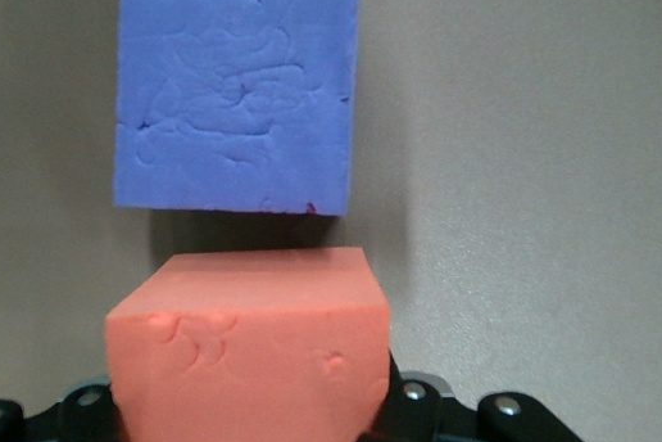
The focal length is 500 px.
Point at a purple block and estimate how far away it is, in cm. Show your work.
Position in the image: (235, 100)
Edge pixels: (118, 90), (352, 98)
Apparent size = √((352 − 118)² + (98 − 90)²) = 234 px
Physical size ≈ 5.9 cm
Depth = focal length × physical size / apparent size = 500 × 5.9 / 234 = 12.6 cm
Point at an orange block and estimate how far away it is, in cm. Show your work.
Position in the image: (249, 360)
Edge pixels: (108, 357), (388, 357)
Apparent size = 388 − 108 = 280 px
Physical size ≈ 5.9 cm
Depth = focal length × physical size / apparent size = 500 × 5.9 / 280 = 10.5 cm
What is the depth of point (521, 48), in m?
0.17
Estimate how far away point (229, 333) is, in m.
0.10
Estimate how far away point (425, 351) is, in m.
0.18
